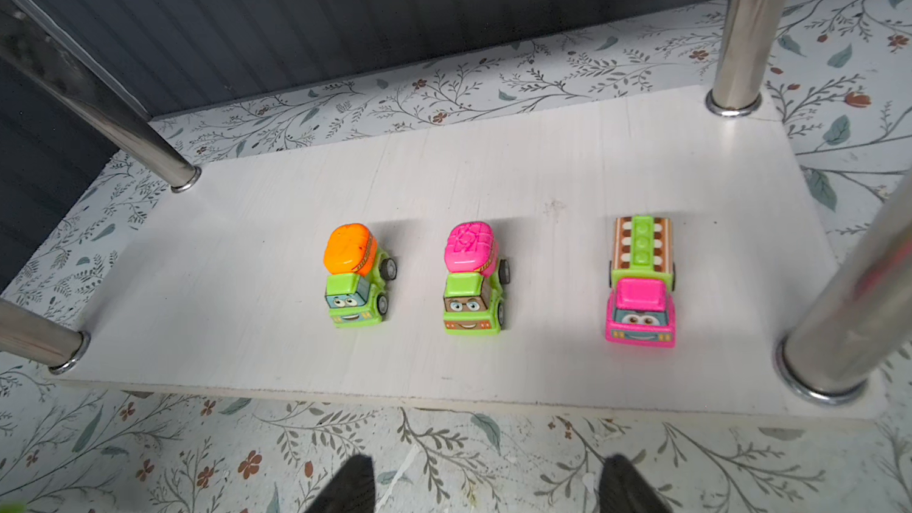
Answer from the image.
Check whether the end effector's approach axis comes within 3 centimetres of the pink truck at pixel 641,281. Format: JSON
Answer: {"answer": false}
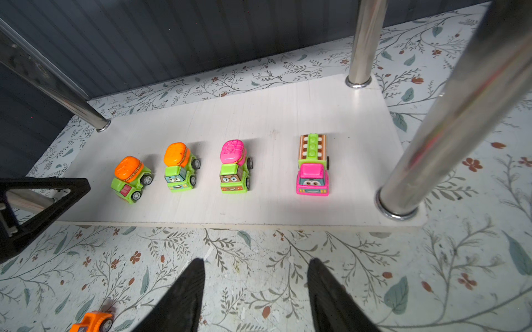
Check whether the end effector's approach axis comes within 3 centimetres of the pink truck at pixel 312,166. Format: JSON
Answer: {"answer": false}
